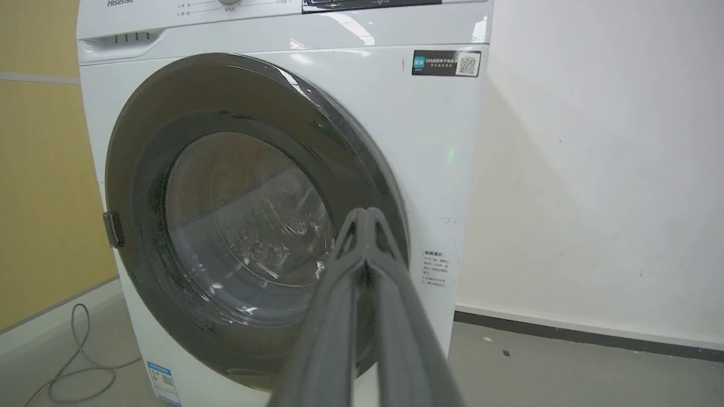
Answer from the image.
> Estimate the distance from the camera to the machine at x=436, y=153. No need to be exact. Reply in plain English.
In this image, the depth of the machine at x=436, y=153 is roughly 31 cm.
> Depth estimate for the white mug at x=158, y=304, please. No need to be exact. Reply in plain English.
I can't find the white mug in this picture.
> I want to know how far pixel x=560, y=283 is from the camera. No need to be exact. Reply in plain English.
The photo places pixel x=560, y=283 at a depth of 80 cm.
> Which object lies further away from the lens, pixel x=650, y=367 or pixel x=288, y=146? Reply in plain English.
Between pixel x=650, y=367 and pixel x=288, y=146, the one lying at greater depth is pixel x=650, y=367.
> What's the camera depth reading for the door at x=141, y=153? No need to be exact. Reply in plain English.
The z-distance from the camera to the door at x=141, y=153 is 40 cm.
